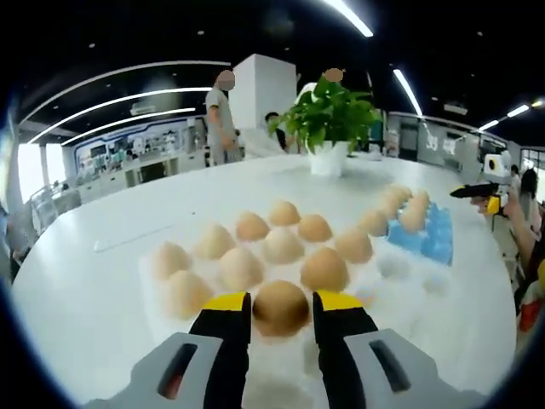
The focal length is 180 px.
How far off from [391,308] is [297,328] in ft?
0.248

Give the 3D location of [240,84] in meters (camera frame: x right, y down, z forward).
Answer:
(-0.765, -2.472, 2.980)

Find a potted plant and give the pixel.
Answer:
[329, 118]

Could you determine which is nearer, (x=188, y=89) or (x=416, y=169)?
(x=416, y=169)

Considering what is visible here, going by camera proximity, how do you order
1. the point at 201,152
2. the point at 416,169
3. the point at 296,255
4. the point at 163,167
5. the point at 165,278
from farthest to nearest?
the point at 163,167, the point at 201,152, the point at 416,169, the point at 296,255, the point at 165,278

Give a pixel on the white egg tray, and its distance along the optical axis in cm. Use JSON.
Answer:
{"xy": [158, 299], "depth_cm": 10.9}

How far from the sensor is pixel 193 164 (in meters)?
2.366

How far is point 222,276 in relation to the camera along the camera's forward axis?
0.448 feet

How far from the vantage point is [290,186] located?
51.2cm

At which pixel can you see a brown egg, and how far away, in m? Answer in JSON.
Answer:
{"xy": [280, 307], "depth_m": 0.096}

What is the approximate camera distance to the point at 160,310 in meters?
0.101

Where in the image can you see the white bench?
(102, 226)

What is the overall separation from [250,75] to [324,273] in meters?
3.622

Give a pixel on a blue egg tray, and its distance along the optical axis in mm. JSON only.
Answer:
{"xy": [424, 237], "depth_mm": 173}

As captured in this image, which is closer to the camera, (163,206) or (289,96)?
(163,206)

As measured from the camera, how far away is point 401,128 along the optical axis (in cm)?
435.8

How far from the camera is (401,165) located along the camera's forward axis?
3.080 feet

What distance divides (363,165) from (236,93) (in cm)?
341.2

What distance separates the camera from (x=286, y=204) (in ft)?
0.803

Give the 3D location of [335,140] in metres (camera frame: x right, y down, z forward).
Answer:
(0.177, -0.208, 0.512)

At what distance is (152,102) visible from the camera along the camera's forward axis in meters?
3.809

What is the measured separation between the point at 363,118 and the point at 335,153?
162 mm
